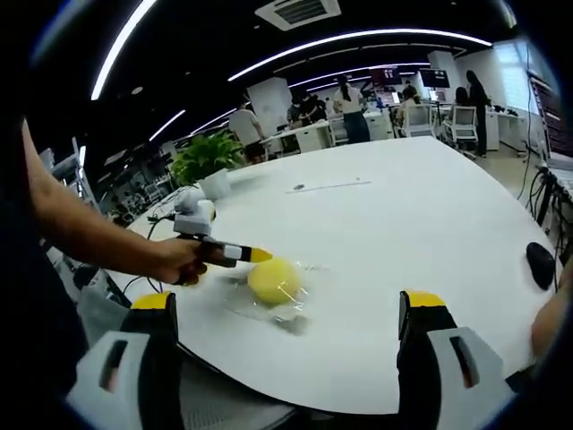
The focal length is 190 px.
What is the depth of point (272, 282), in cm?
26.7
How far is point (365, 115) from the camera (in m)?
2.609
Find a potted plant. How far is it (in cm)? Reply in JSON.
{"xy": [209, 160], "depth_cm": 78.9}
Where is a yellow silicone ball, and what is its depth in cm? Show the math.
Location: (275, 280)
Endpoints: (250, 288), (299, 275)
Span in the image = sqrt((299 - 250)^2 + (288 - 275)^2) = 51 px
Actual span ≈ 7.8 cm
Distance from the camera = focal length * actual span / span in the image = 190 * 7.8 / 51 = 29.1 cm
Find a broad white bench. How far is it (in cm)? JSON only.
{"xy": [421, 215], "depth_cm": 32.8}
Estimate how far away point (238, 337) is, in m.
0.229
